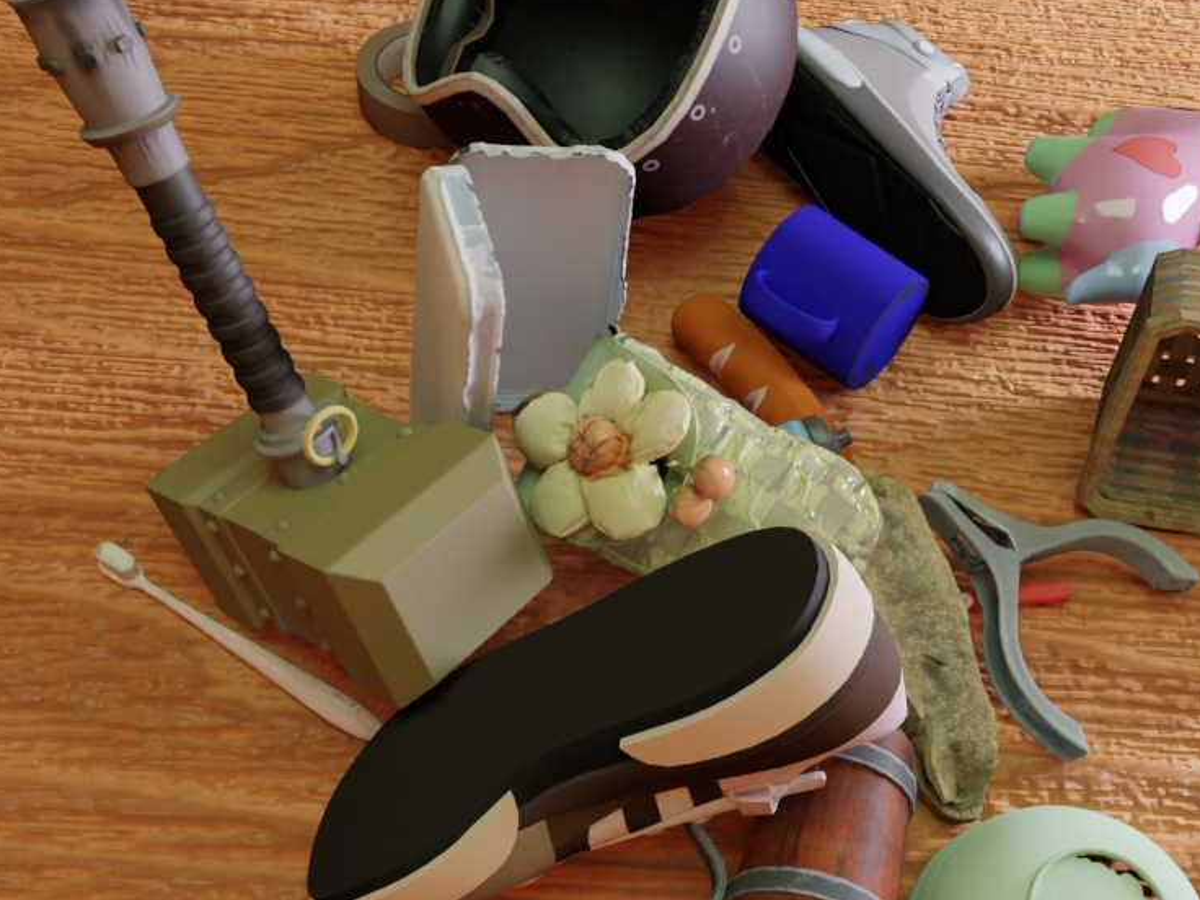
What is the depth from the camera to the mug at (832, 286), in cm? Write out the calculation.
Edges: (759, 249), (902, 344)
Physical span across the line of sight ~ 10.1 cm
Span in pixels = sqrt((902 - 759)**2 + (344 - 249)**2) = 172 px
Focal length ~ 1500 px
Depth = focal length * physical span / span in pixels = 1500 * 10.1 / 172 = 88.1 cm
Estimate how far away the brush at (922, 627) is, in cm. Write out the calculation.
Edges: (880, 473), (971, 822)
Physical span across the line of sight ~ 18.8 cm
Span in pixels = sqrt((971 - 880)**2 + (822 - 473)**2) = 361 px
Depth = focal length * physical span / span in pixels = 1500 * 18.8 / 361 = 78.1 cm
